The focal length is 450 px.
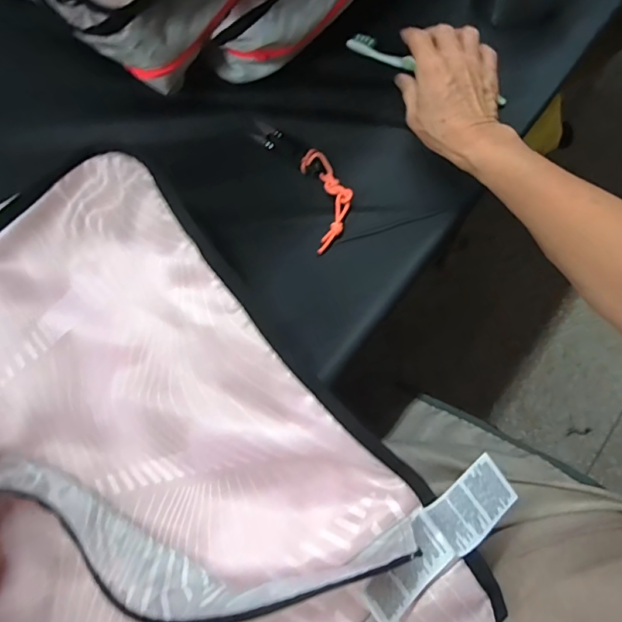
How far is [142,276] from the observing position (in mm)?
364

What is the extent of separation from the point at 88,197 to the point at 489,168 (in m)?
0.331

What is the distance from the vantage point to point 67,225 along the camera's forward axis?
39.5cm

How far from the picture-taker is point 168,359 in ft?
1.237

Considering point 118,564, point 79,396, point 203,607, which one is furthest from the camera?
point 79,396

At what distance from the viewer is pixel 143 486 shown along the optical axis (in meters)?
0.376

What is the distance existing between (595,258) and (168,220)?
1.075ft

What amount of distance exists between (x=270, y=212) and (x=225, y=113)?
0.448 feet

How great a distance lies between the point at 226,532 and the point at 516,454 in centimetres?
30.6

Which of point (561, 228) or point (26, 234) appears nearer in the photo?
point (561, 228)

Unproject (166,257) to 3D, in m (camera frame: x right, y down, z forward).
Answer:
(-0.105, -0.042, 0.351)

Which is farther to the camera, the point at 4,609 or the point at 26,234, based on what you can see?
the point at 26,234

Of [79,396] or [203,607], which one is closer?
[203,607]

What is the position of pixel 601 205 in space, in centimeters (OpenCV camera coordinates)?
(21.5, -7.8, 30.7)

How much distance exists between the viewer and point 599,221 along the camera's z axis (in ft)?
1.011

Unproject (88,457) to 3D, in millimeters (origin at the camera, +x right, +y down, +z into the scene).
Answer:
(-167, 109, 385)

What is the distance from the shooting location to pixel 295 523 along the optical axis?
35.4 cm

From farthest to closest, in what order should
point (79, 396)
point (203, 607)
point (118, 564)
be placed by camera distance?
point (79, 396) → point (118, 564) → point (203, 607)

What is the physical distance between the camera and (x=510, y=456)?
0.470 metres

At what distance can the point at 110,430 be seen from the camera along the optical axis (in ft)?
1.272

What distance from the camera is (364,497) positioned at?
0.341m

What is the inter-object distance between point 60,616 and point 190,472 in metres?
0.116

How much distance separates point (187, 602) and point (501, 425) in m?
0.939
